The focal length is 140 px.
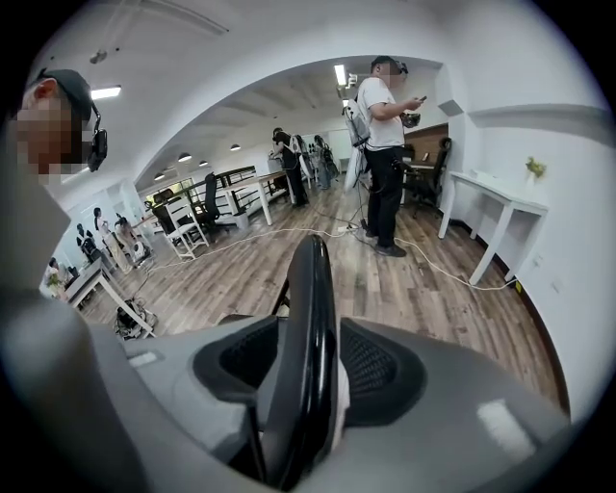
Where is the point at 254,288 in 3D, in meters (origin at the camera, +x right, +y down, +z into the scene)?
(-0.496, 0.392, 1.255)

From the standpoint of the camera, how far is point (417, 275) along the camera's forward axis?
1053mm

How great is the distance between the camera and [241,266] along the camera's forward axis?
157.4 centimetres

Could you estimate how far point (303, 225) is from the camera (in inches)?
86.97

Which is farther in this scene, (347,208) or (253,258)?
(347,208)

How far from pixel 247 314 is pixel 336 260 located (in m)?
0.93

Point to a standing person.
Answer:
[385,144]

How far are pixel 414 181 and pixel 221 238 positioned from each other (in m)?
3.33

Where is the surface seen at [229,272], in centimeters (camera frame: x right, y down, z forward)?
(-90.0, 29.8, 151.4)

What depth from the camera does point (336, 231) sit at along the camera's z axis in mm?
1901

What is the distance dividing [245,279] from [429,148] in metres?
4.03

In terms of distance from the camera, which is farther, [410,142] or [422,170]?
[410,142]

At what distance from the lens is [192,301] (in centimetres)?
118.2

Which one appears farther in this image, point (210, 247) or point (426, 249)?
point (210, 247)

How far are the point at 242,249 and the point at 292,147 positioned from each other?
6.374 feet

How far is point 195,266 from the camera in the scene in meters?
1.72

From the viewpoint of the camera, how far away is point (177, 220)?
2075 millimetres

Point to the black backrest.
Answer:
[311,317]

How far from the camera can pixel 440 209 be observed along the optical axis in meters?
1.83
